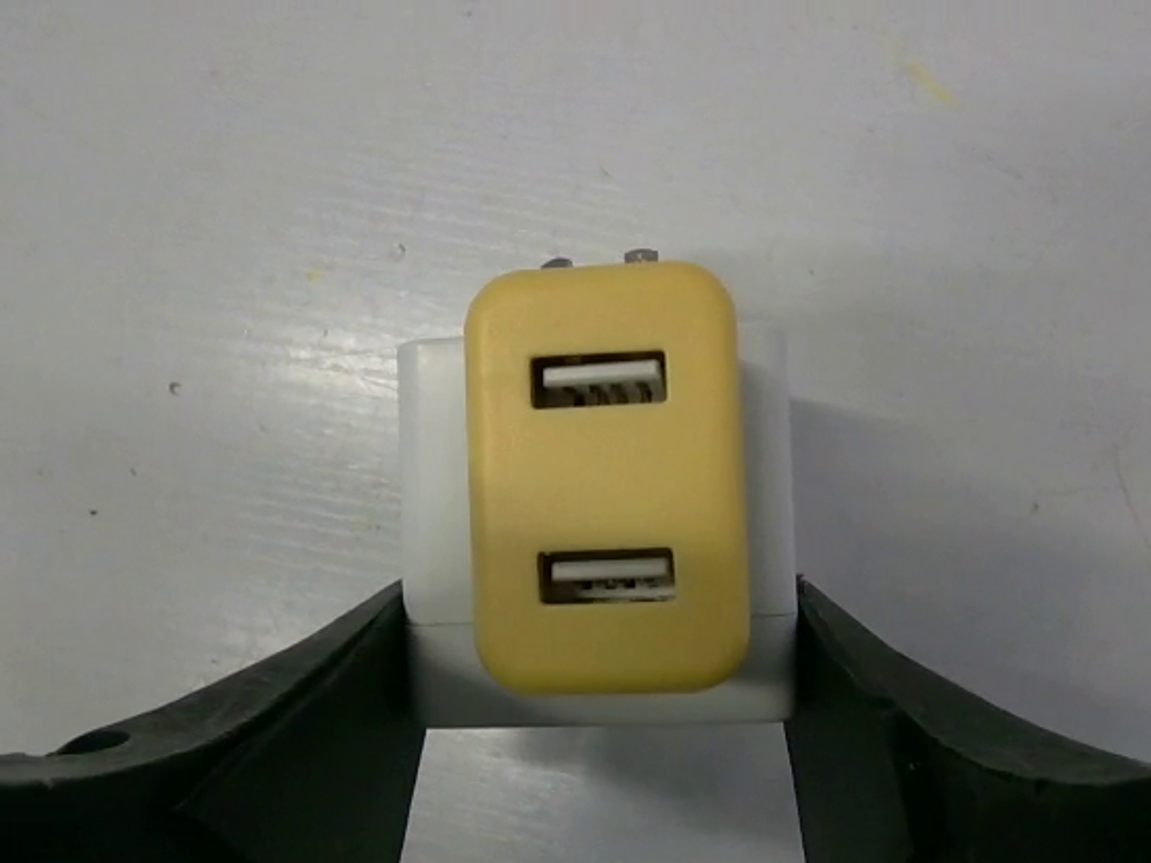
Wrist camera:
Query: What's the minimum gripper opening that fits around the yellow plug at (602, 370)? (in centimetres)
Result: 3.4 cm.
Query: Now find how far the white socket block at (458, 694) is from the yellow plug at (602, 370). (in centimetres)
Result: 5.4 cm.
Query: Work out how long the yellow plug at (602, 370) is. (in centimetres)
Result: 5.3 cm.
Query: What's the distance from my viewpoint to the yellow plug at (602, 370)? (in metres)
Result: 0.102 m.
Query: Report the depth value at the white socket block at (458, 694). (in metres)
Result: 0.121 m.
